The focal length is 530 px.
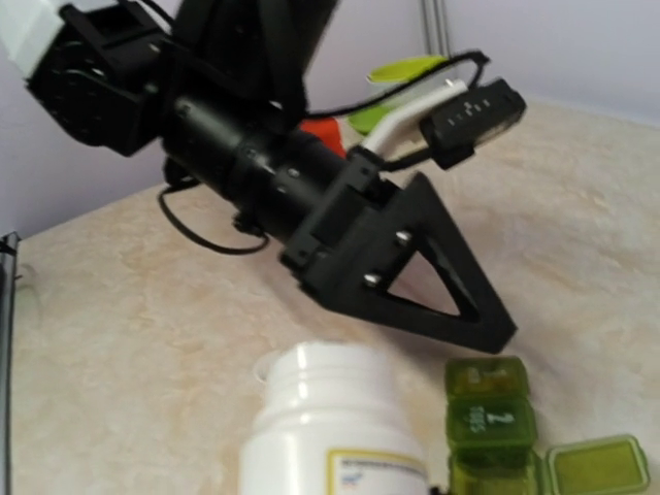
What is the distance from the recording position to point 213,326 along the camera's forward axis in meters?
0.38

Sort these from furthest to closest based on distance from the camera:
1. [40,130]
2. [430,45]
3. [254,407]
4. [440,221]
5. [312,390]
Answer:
[430,45]
[40,130]
[254,407]
[440,221]
[312,390]

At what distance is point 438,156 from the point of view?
26.5cm

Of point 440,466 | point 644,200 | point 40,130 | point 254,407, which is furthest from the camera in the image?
point 40,130

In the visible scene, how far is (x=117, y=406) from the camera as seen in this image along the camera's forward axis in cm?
32.3

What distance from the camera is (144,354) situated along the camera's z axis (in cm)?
36.8

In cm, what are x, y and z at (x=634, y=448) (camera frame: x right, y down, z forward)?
(13.2, 8.5, 19.6)

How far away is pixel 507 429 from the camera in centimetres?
22.3

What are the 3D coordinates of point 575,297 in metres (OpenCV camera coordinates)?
(0.167, 0.033, 0.329)

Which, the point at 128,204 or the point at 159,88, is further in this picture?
the point at 128,204

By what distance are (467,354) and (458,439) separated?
87 mm

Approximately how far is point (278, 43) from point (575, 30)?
1.909ft

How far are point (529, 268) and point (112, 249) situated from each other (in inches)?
16.44

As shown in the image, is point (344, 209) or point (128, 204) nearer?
point (344, 209)

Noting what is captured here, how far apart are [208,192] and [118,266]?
167 mm

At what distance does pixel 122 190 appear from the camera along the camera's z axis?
28.37 inches

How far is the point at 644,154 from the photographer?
494 millimetres

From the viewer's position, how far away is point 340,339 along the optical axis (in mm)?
342

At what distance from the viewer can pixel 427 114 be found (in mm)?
260

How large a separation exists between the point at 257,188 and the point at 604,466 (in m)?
0.20

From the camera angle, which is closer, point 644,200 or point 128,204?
point 644,200

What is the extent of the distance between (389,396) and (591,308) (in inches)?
10.87

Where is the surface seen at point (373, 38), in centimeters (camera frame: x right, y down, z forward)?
(8.1, -34.7, 83.7)
